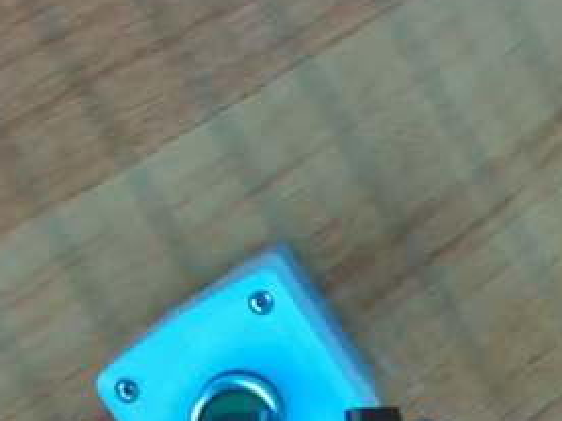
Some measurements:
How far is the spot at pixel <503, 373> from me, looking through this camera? about 14.7 inches
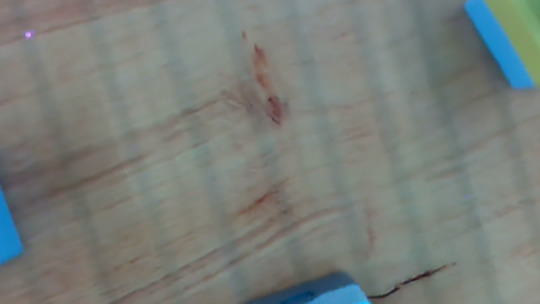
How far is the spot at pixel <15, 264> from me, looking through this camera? about 15.4 inches
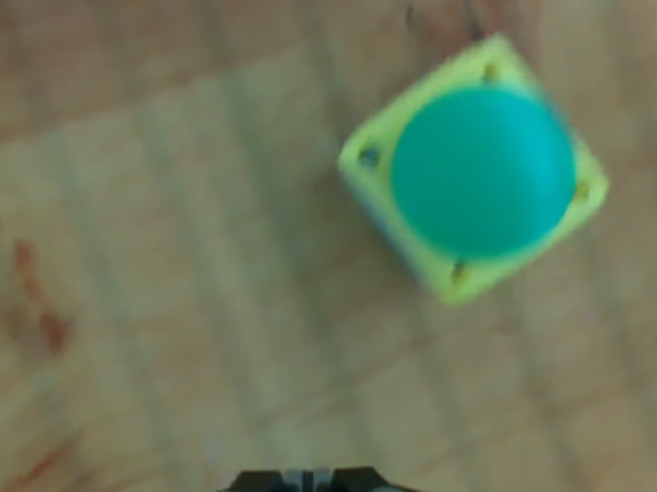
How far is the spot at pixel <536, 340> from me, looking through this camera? about 15.3 inches
